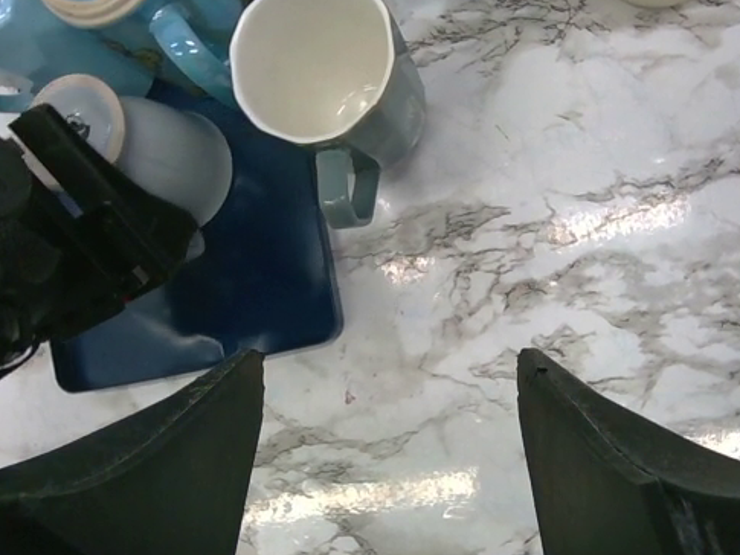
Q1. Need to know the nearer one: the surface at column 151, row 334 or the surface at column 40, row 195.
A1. The surface at column 40, row 195

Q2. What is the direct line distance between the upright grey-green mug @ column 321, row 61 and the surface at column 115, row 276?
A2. 14.9 centimetres

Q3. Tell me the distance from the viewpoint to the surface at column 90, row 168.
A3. 29.5 centimetres

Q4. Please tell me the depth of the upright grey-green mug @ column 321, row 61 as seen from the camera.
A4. 31.0 centimetres

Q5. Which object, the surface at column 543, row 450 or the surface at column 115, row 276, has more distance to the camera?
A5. The surface at column 115, row 276

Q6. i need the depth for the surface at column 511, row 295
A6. 35.8 centimetres

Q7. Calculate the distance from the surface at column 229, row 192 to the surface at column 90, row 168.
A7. 12.7 centimetres

